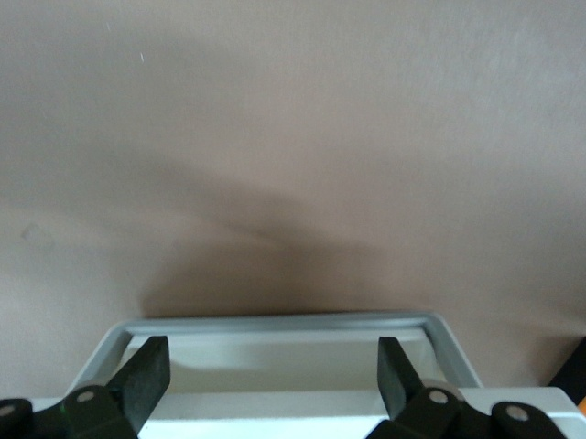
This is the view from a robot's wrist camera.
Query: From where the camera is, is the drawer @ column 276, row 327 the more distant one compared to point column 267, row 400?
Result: Yes.
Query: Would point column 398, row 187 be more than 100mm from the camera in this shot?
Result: Yes.
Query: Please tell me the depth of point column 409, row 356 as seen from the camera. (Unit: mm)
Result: 293mm.
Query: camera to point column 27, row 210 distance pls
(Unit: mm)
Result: 279mm.
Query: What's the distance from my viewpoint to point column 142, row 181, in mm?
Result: 265mm.
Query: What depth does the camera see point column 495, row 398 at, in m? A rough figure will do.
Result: 0.15m.
